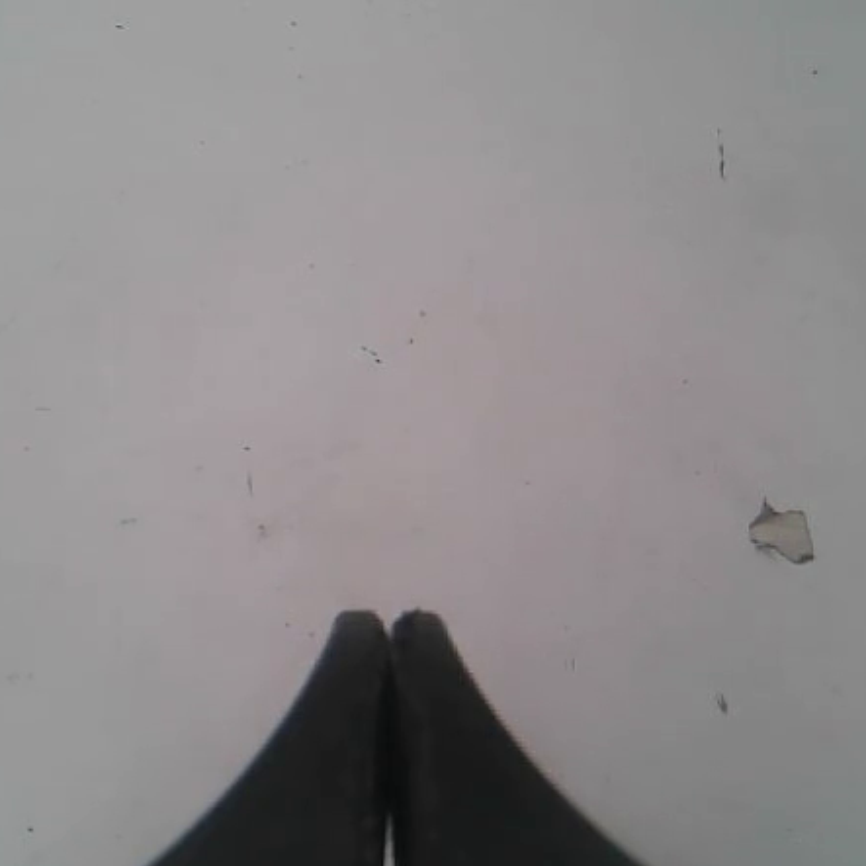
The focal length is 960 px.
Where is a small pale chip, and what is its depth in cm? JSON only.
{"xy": [780, 532], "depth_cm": 30.8}
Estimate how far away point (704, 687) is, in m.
0.264
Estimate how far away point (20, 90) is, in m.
0.380
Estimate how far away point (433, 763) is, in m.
0.082
